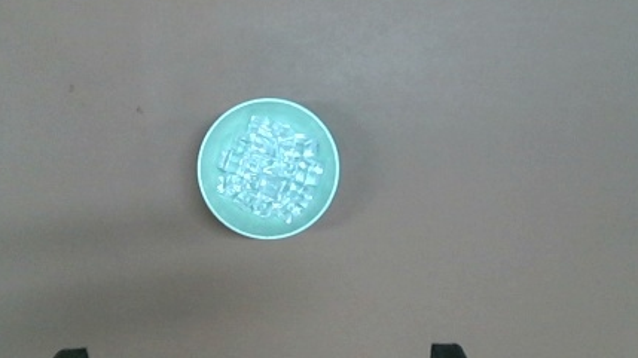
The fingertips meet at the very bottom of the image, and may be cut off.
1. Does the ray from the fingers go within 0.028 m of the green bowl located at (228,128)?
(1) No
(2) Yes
(1) No
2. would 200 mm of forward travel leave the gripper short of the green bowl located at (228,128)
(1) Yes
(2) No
(1) Yes
